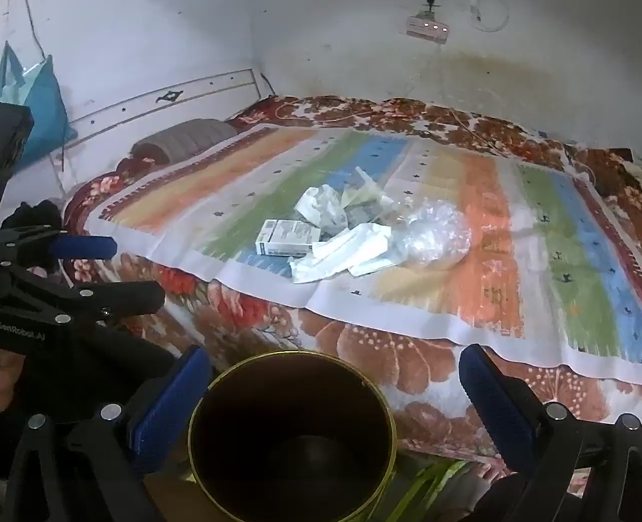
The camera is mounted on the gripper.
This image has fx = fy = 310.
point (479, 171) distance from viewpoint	78.0 cm
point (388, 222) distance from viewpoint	51.2 cm
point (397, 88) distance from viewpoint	125.5 cm
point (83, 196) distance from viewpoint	68.3 cm
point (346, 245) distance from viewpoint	42.8 cm
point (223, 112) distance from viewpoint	136.4 cm
